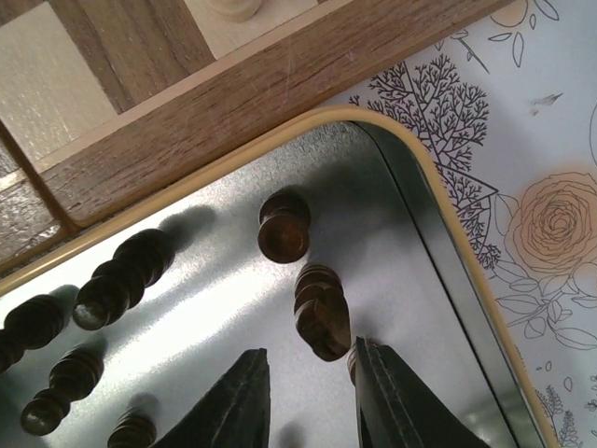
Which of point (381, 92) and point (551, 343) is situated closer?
point (381, 92)

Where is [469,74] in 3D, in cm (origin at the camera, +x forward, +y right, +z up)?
(13.0, 5.7, 5.0)

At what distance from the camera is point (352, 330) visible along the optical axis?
14.7 cm

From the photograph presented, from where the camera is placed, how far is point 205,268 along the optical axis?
0.459 feet

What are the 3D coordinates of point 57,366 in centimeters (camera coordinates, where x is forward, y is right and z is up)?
(14.1, -8.4, -5.0)

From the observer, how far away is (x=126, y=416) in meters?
0.15

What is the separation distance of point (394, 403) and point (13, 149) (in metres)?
0.11

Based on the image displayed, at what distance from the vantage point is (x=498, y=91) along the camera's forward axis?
132 mm

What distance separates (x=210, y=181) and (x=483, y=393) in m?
0.14

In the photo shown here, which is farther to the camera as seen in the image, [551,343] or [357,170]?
[551,343]

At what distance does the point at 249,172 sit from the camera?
13.2 centimetres

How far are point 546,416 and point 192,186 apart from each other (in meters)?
0.17

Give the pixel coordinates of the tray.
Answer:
(455, 234)

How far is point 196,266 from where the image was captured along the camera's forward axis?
0.458 ft

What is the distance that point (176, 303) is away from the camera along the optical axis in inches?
5.63

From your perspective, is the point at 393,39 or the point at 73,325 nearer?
the point at 393,39

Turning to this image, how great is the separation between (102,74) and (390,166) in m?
0.09

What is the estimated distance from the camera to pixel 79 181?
0.11m
